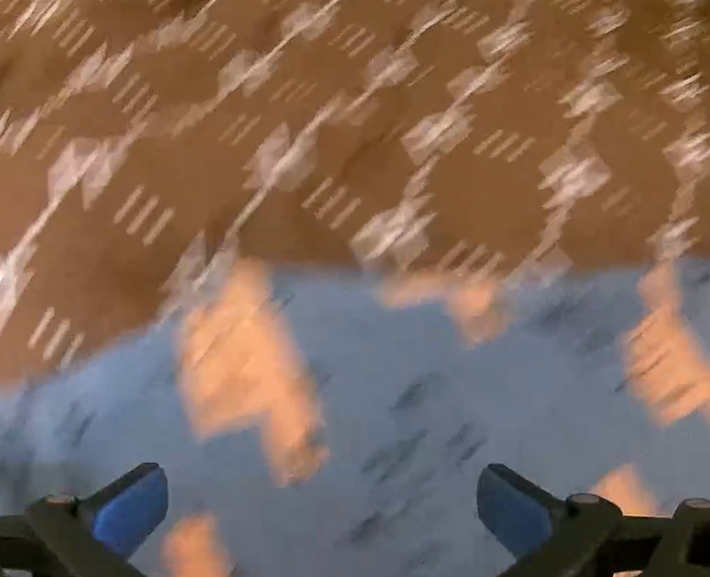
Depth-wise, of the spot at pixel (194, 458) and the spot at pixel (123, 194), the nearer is the spot at pixel (194, 458).
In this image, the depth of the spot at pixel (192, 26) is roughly 0.33 m.
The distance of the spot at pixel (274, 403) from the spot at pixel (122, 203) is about 0.12 m.
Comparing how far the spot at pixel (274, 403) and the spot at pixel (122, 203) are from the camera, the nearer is the spot at pixel (274, 403).
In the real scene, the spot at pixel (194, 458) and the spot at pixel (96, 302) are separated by 0.09 m, point to point.
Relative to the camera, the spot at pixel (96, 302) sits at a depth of 0.22 m.
